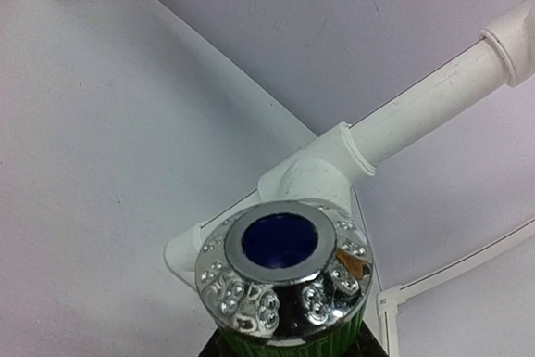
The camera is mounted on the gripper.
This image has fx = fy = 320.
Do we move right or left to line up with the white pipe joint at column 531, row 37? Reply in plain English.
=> In the photo, the white pipe joint at column 531, row 37 is found to the right of the gripper.
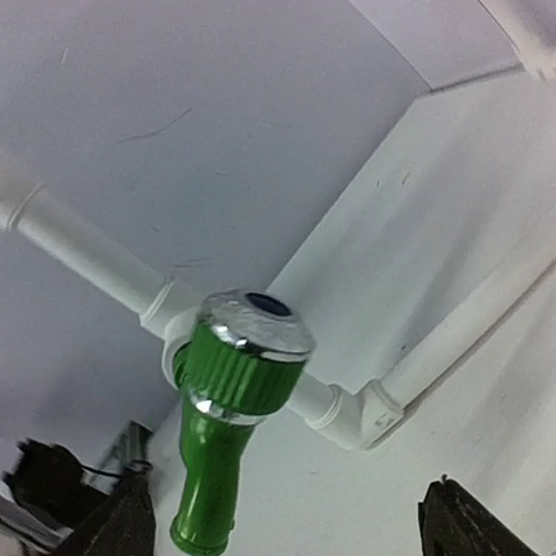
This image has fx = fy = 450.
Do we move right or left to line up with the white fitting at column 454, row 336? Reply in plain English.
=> In the photo, the white fitting at column 454, row 336 is found to the right of the gripper.
